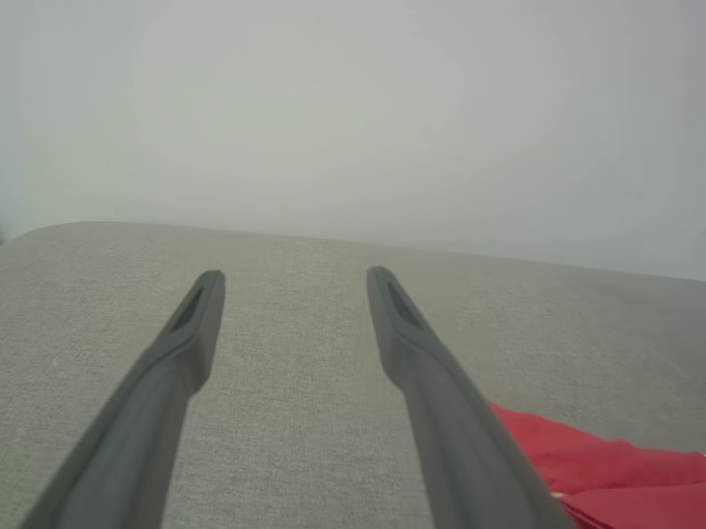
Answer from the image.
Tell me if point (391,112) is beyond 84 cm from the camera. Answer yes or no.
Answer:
No.
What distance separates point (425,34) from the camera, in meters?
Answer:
Estimated at 0.520 m.
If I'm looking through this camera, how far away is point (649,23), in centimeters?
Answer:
53.4 cm from the camera.
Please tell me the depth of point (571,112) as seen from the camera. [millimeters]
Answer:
The depth is 593 mm.
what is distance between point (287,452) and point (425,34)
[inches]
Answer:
22.1 in
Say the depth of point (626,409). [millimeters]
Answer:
Somewhere near 290 mm.
